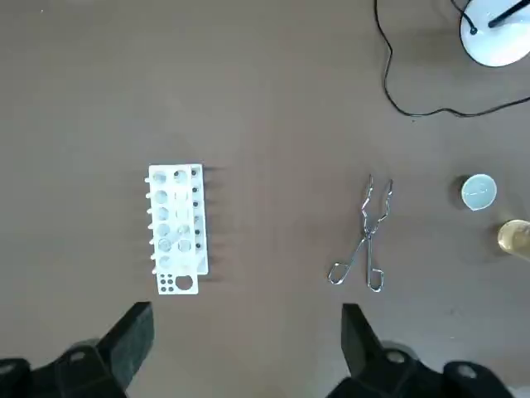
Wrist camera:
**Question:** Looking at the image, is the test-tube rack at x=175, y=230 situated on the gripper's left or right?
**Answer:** left

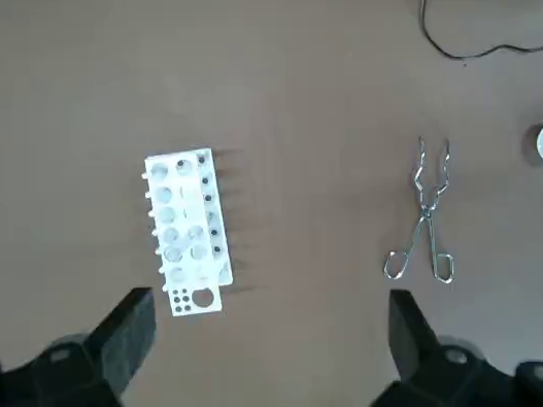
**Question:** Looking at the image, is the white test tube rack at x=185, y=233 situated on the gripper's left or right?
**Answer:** left

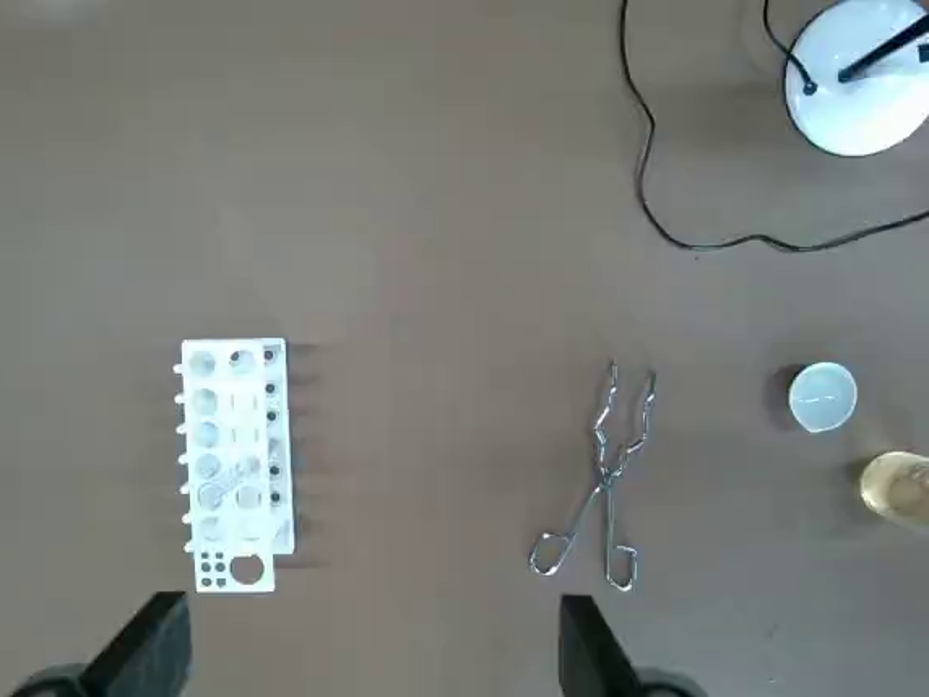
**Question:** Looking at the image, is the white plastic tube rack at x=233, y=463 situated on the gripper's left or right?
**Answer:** left

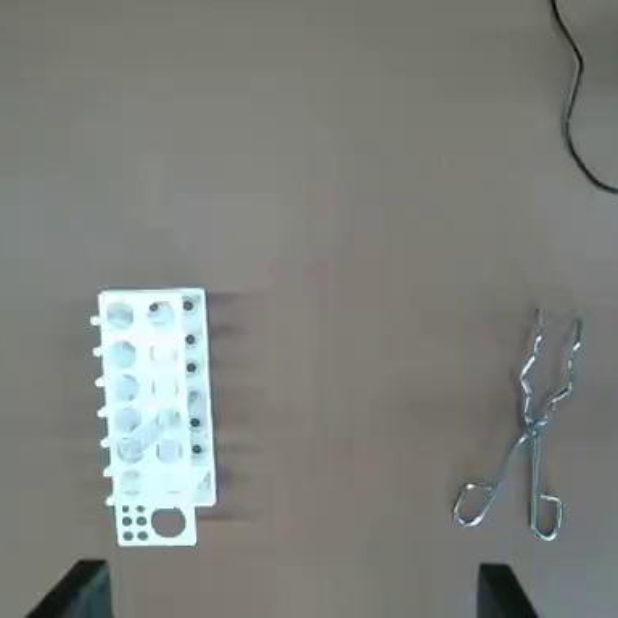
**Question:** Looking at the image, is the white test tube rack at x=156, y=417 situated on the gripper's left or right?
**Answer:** left

